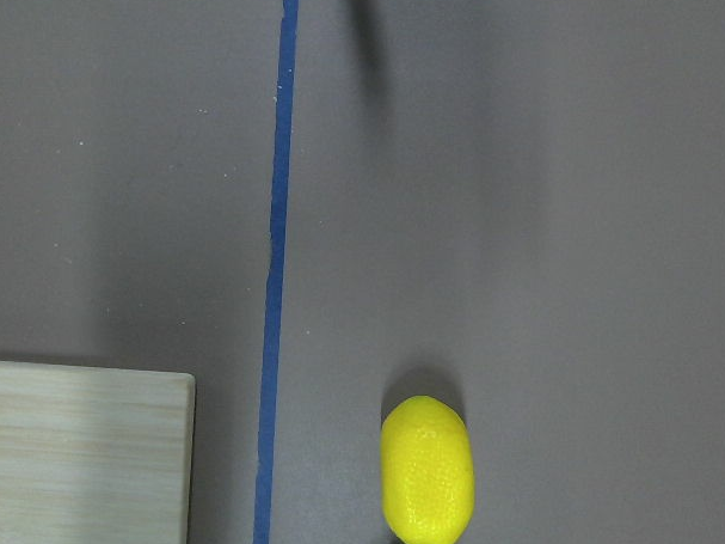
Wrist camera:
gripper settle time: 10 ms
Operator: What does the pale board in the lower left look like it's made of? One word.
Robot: Wood
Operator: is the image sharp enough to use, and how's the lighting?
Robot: It's a bit soft and grainy with dim, uneven light, but the main items are still easy to make out.
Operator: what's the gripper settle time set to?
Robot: The gripper settle time is 10 ms.
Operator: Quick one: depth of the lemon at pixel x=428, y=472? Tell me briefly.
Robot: The distance between the lens and the lemon at pixel x=428, y=472 is 12.0 inches.
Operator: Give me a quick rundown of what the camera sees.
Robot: A yellow lemon-like object sits on a plain grey surface near the bottom of the frame. A strip of blue tape runs from top to bottom to the left of it, and the corner of a pale board with a streaky grain shows at lower left. The rest of the surface is mostly empty apart from some specks and soft shadows.
